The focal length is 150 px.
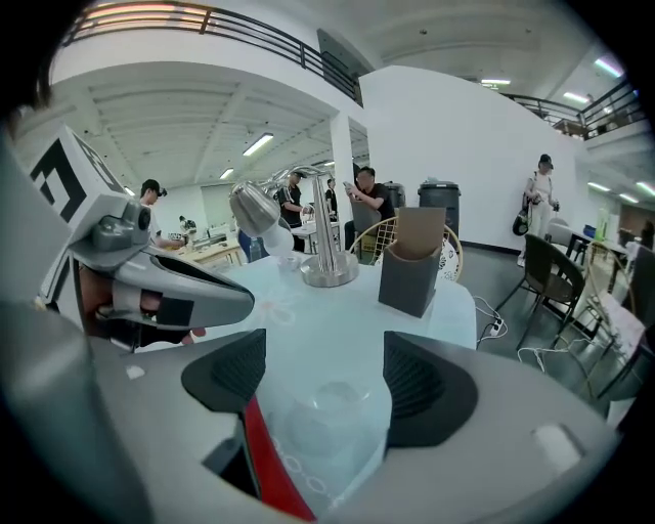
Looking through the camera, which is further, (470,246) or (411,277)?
(470,246)

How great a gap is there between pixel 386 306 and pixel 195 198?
6486 millimetres

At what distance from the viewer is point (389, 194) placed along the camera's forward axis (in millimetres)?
1662

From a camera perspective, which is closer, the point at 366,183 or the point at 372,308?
the point at 372,308

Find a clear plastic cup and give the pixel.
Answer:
[330, 418]

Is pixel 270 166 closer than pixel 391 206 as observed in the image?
No

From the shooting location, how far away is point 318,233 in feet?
1.17

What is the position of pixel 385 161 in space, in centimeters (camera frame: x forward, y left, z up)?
(244.2, -107.2, 177.0)

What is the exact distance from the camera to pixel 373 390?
129 mm

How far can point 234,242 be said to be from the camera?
6.826ft

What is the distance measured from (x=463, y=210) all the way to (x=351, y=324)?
277.6 centimetres

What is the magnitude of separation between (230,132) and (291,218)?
91.73 inches

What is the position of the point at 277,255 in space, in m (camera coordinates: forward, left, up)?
(0.240, 0.077, 0.005)

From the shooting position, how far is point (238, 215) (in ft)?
0.55

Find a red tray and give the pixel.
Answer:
[267, 466]

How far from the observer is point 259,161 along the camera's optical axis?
409.6 cm

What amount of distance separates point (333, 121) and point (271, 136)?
3.891 ft

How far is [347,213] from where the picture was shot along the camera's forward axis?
7.857 ft

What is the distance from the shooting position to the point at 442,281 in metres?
0.29
